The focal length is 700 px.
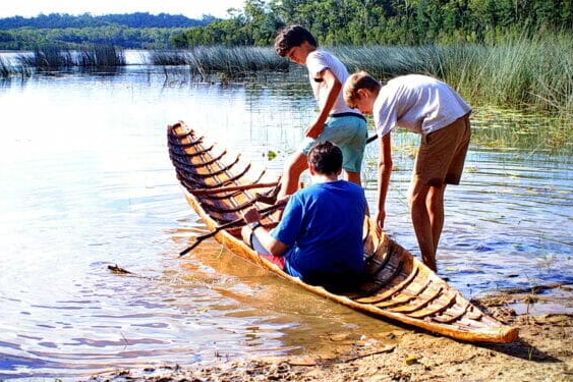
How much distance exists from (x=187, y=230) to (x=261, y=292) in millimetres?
1949

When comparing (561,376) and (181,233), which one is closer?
(561,376)

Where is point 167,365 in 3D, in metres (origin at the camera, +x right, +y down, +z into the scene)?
(-0.68, 0.99, 3.96)

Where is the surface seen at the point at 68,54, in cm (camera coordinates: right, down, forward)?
(-1014, -635, 3220)

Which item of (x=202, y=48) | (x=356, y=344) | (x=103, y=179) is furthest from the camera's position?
(x=202, y=48)

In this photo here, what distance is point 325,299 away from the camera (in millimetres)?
4964

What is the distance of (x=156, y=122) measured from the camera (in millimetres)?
15045

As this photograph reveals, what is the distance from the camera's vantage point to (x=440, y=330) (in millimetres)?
3985

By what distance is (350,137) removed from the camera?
575 cm

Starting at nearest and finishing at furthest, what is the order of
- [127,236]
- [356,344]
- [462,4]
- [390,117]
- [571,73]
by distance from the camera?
1. [356,344]
2. [390,117]
3. [127,236]
4. [571,73]
5. [462,4]

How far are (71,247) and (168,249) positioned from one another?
90cm

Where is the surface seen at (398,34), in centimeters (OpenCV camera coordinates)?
(614, -861, 3847)

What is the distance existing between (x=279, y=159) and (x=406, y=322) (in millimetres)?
6330

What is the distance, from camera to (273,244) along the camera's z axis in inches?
177

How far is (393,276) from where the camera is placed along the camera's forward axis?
488 cm

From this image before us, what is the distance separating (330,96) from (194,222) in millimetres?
2376

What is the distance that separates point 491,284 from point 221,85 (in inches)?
840

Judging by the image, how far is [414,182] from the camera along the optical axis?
200 inches

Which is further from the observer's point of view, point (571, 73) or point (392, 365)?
point (571, 73)

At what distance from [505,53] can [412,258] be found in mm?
10924

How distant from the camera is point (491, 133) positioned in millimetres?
11464

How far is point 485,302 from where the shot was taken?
476 centimetres

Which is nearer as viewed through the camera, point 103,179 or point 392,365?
point 392,365
